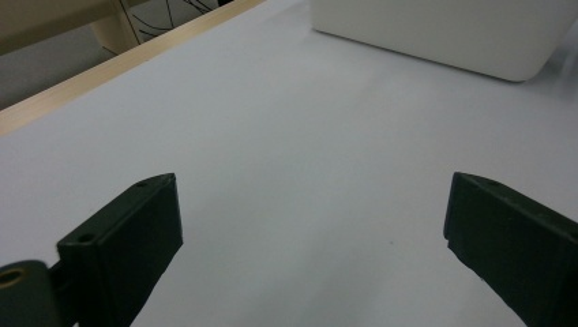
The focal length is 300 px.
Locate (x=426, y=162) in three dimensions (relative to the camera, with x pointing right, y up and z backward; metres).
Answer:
(0.110, 0.001, -0.238)

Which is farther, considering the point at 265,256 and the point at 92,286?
the point at 265,256

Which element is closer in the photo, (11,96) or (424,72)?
(424,72)

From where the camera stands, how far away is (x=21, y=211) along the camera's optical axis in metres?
0.226

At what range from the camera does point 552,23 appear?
24.6cm

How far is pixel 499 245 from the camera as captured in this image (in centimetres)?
7.6

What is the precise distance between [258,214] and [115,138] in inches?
6.60

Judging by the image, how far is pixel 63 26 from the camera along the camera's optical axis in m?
1.324

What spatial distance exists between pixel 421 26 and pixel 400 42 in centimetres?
3.0

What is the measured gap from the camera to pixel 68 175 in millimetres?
250

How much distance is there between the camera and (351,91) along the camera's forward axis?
1.009 feet

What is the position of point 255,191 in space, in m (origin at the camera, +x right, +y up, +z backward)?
(-0.026, -0.021, -0.227)

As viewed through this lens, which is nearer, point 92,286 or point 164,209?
point 92,286

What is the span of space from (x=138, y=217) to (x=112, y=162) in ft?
0.722

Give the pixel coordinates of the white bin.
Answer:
(442, 33)

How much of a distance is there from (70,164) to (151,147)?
71mm

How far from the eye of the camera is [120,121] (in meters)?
0.295

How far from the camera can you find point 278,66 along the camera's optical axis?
0.350 metres
